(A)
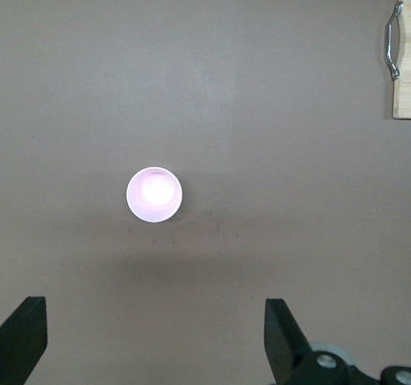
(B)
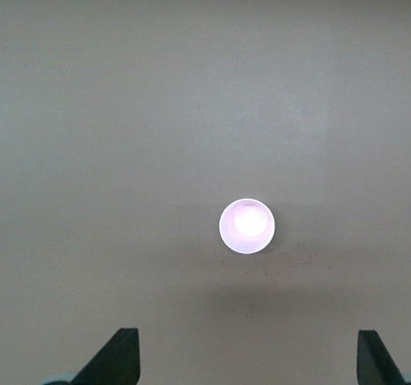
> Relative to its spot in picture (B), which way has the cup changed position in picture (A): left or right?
left
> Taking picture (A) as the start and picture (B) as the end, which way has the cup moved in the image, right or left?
right
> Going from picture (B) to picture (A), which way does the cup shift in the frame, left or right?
left
